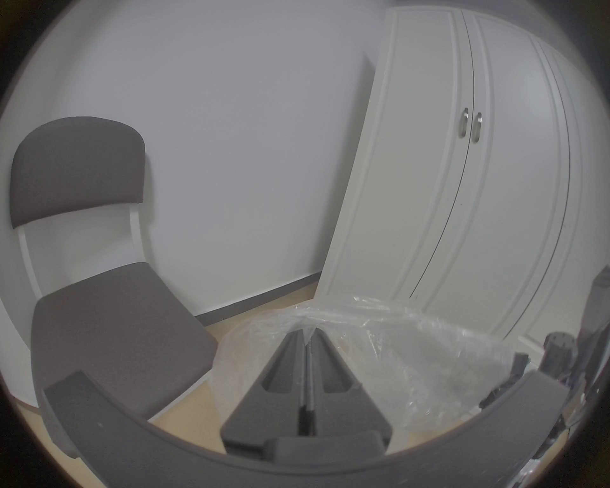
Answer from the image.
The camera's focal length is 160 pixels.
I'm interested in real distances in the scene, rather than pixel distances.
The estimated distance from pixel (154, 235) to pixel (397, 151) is 33.4 inches.
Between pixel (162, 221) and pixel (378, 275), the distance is 30.3 inches.
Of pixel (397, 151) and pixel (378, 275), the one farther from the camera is pixel (378, 275).
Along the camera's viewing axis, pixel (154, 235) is 15.4 inches out.
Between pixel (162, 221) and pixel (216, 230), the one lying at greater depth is pixel (216, 230).
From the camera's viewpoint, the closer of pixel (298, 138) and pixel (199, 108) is pixel (199, 108).
